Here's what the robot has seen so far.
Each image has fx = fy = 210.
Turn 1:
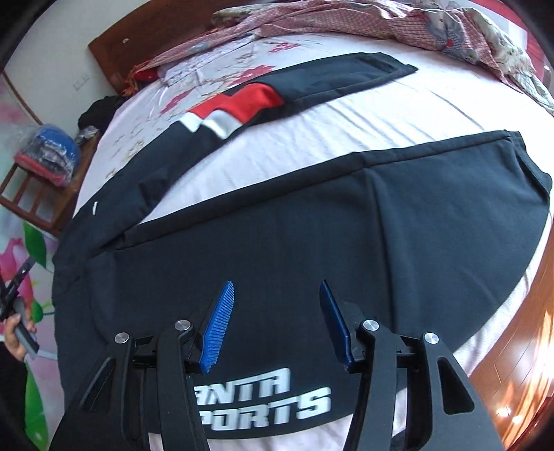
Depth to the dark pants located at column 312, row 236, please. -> 17.0 centimetres
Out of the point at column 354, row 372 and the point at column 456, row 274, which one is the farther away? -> the point at column 456, row 274
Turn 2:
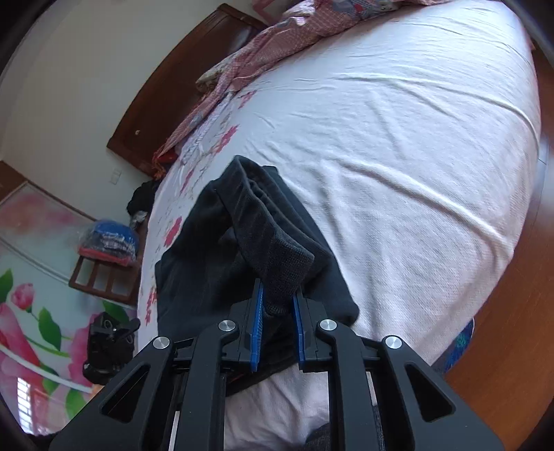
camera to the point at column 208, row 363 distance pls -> 5.7 centimetres
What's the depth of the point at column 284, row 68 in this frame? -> 53.3 centimetres
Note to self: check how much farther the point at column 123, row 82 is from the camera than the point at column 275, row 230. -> 104.6 centimetres
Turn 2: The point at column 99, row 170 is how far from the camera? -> 148.3 centimetres
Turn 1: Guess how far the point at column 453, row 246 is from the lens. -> 13.1 centimetres
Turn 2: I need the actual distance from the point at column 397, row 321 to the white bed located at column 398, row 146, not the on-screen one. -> 15.3 centimetres
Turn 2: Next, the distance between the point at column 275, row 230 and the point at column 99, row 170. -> 228.2 centimetres
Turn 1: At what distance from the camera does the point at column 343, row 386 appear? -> 11.2 centimetres
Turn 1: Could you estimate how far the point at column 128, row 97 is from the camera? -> 84.8 centimetres
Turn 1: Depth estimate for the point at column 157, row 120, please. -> 43.3 centimetres
